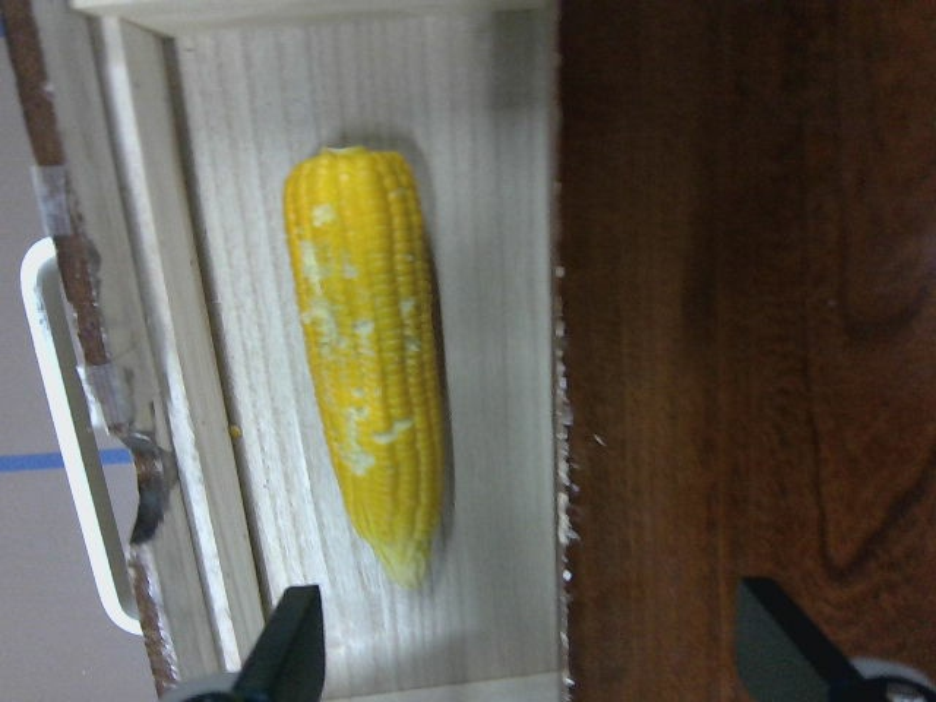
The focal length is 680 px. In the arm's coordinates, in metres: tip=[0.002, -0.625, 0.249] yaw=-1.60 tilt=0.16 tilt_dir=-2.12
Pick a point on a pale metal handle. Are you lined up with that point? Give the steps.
Pale metal handle: at (40, 278)
Spot straight below the gripper: (456, 424)
Offset right in the picture ≈ -0.150 m
Offset up in the picture ≈ 0.072 m
Picture right, in the arm's axes = (cos(yaw), sin(yaw)) = (cos(-1.60), sin(-1.60)) = (-0.029, -1.000)
Picture up, in the arm's axes = (-sin(yaw), cos(yaw)) = (1.000, -0.029)
Move = offset right * picture right + offset up * picture up = -0.150 * (-0.029, -1.000) + 0.072 * (1.000, -0.029) = (0.076, 0.148) m
Goal = tip + move = (0.002, -0.625) + (0.076, 0.148) = (0.078, -0.477) m
Distance to move = sqrt(0.076^2 + 0.148^2) = 0.166 m
Lined up (within 0.02 m)? 0.166 >= 0.02, so no
